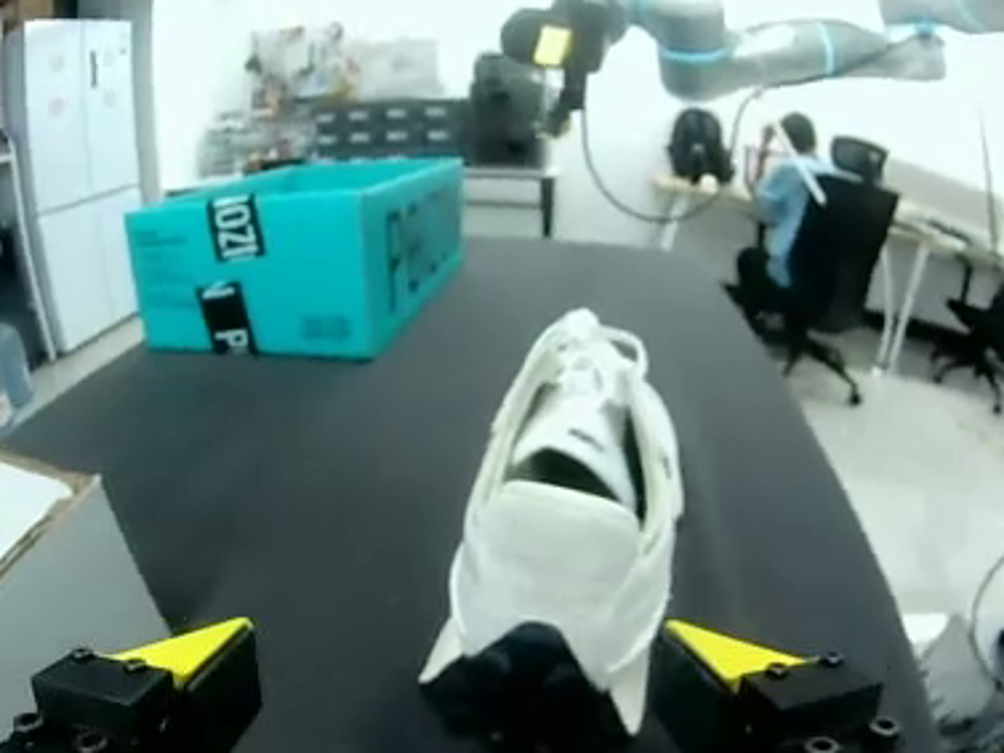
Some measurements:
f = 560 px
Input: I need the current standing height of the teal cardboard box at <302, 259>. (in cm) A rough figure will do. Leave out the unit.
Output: 16
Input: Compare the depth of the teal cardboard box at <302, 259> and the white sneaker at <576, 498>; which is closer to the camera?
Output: white sneaker
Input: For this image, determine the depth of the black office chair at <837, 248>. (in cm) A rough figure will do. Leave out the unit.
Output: 173
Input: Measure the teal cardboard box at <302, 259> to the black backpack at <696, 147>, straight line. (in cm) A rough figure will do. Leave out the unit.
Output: 269
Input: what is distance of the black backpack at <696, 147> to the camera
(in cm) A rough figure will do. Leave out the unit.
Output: 246
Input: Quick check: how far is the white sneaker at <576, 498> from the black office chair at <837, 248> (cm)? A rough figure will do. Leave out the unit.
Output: 222
